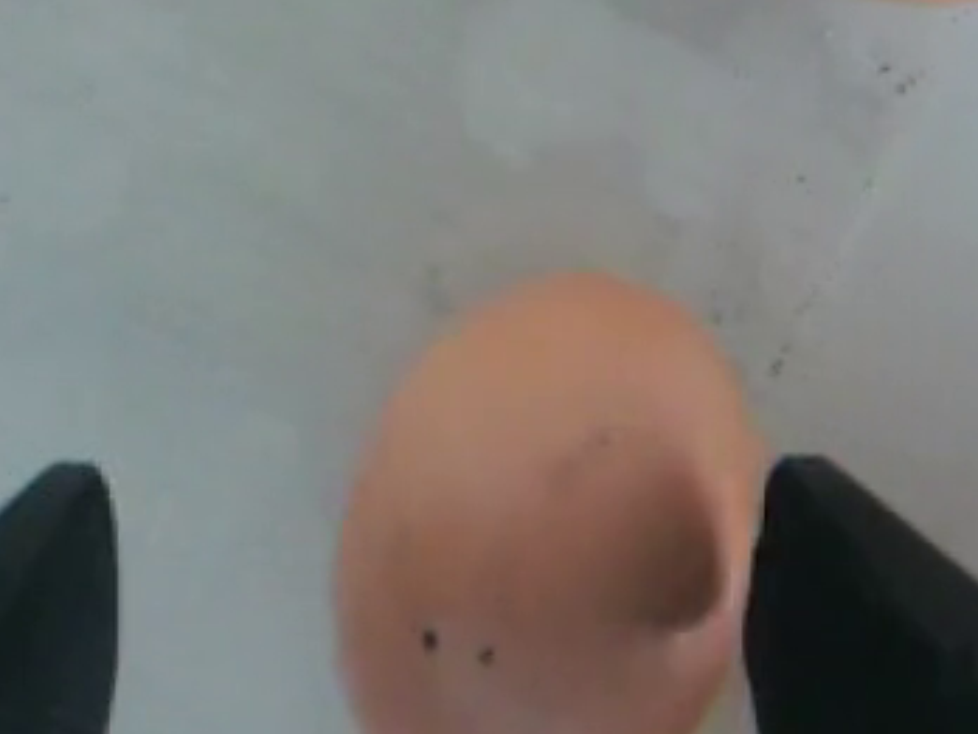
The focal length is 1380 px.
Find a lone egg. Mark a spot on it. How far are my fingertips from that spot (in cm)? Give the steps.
Where the fingertips would meet: pixel (449, 556), depth ≈ 12.0 cm
Lone egg: pixel (532, 544), depth ≈ 11.5 cm
Ahead = object depth − fingertip depth = 11.5 − 12.0 = -0.5 cm
Right of the fingertips ≈ 0.7 cm
Down from the fingertips ≈ -0.2 cm
Straight-line distance = √(ahead² + right² + down²) = √((-0.5)² + 0.7² + (-0.2)²) = 0.9 cm
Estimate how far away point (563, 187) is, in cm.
15.9
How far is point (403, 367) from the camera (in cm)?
16.1
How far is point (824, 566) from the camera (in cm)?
10.4
